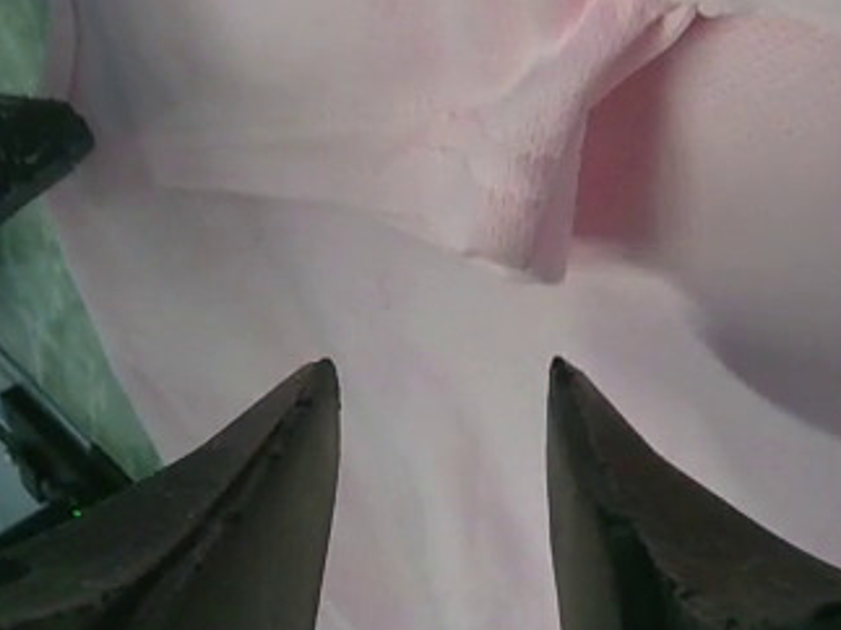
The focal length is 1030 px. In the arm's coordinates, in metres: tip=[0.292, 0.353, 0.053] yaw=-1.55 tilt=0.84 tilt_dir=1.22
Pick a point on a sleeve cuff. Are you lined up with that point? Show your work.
Sleeve cuff: at (522, 162)
Spot straight below the gripper: (598, 292)
Gap right in the image ≈ -0.003 m
Gap up in the image ≈ 0.028 m
Image right, in the arm's axes = (cos(yaw), sin(yaw)) = (cos(-1.55), sin(-1.55)) = (0.021, -1.000)
Image up, in the arm's axes = (-sin(yaw), cos(yaw)) = (1.000, 0.021)
Move = gap right × image right + gap up × image up = -0.003 × (0.021, -1.000) + 0.028 × (1.000, 0.021) = (0.028, 0.004) m
New position = tip + move = (0.292, 0.353) + (0.028, 0.004) = (0.320, 0.357) m
Distance to move = √(0.028² + 0.004²) = 0.028 m
Lined up (within 0.02 m)? 0.028 ≥ 0.02, so no
